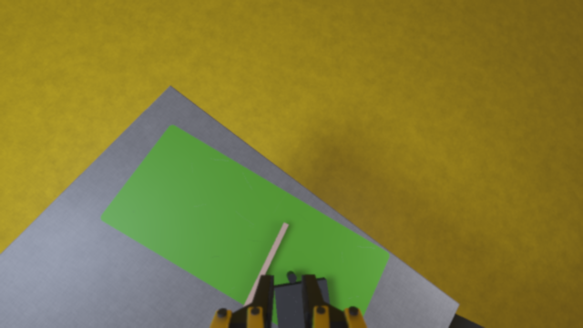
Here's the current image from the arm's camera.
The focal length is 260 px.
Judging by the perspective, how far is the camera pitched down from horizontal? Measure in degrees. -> 76
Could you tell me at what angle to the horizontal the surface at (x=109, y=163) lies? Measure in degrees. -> 0
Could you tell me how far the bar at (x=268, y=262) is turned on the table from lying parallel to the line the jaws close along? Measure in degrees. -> 63
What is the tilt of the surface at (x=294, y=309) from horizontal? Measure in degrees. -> 0
